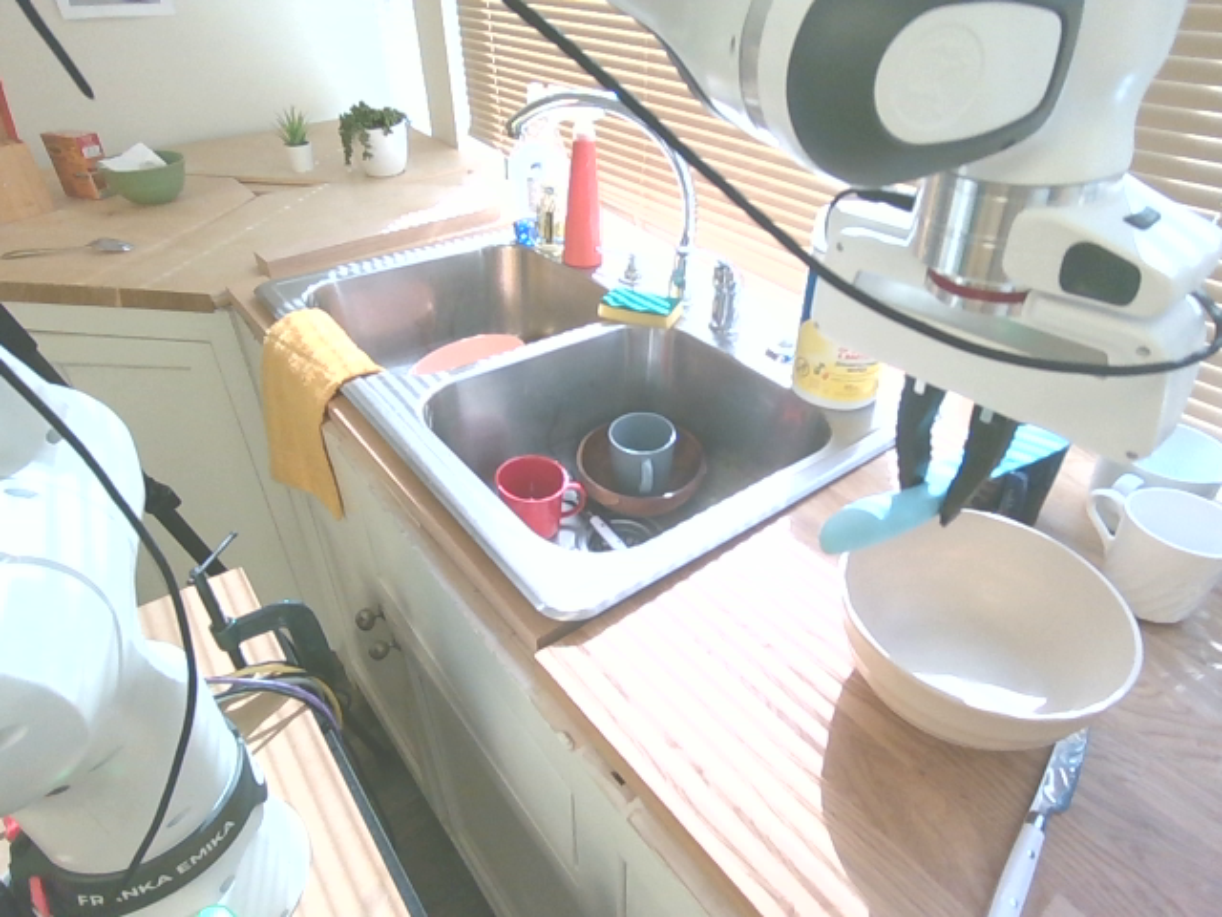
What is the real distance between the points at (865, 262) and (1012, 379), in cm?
10.2
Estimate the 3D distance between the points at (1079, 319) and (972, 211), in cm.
7.1
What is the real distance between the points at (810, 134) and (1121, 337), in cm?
17.4
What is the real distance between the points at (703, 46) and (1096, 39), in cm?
15.4
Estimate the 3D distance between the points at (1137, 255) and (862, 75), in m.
0.144
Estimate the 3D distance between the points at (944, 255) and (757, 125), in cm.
11.1
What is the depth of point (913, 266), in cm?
39.8
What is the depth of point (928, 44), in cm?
25.3
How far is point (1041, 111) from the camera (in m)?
0.276
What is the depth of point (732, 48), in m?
0.309
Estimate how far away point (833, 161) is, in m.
0.284
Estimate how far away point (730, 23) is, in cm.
30.8
